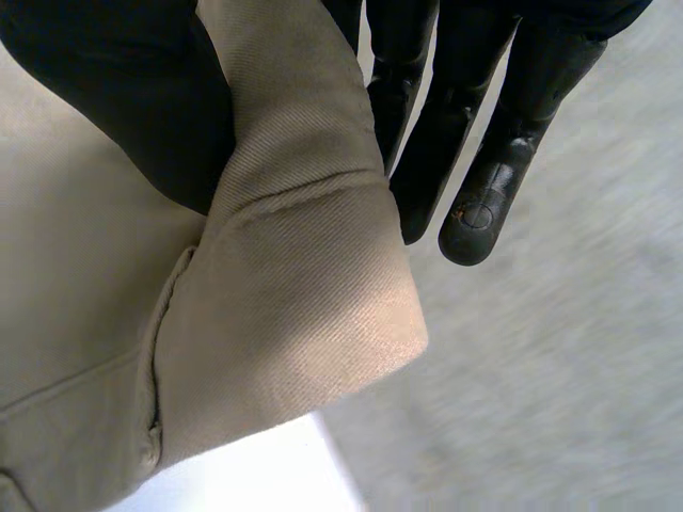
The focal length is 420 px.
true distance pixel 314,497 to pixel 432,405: 0.22 m
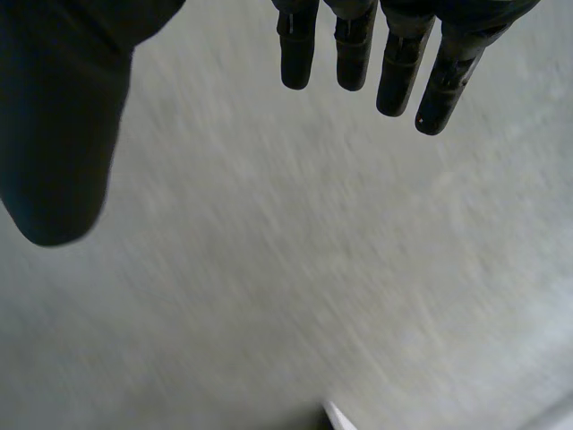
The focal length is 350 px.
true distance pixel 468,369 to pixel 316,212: 1.03 m
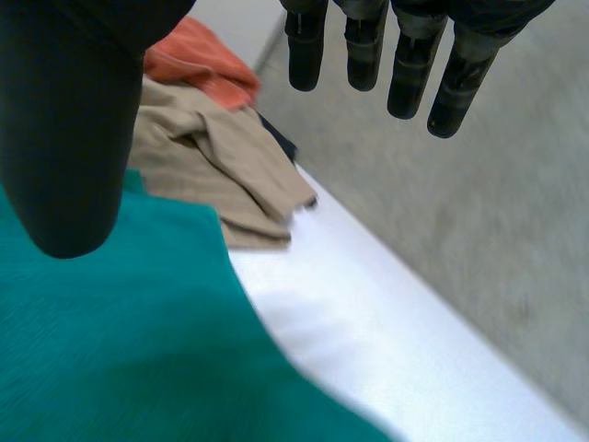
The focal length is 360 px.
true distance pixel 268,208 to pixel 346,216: 0.30 m
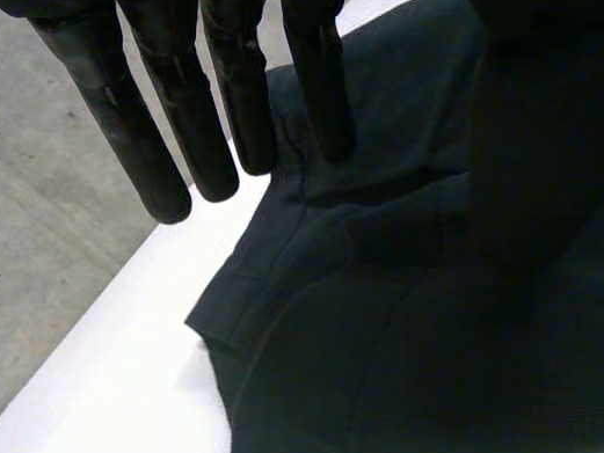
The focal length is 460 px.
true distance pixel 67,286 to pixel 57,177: 0.12 m
